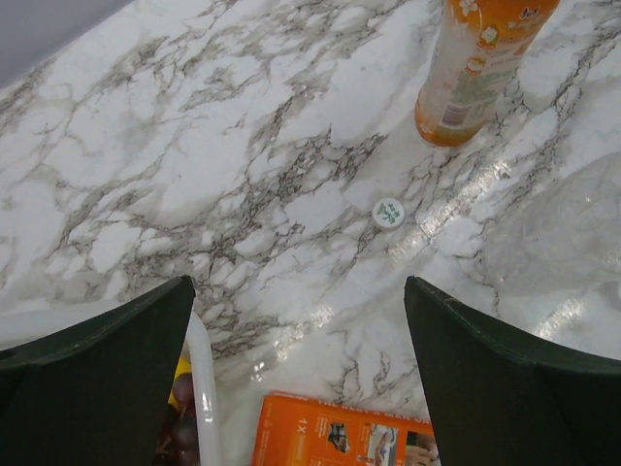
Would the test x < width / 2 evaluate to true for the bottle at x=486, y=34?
No
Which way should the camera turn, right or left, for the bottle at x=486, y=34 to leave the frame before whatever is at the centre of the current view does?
Left
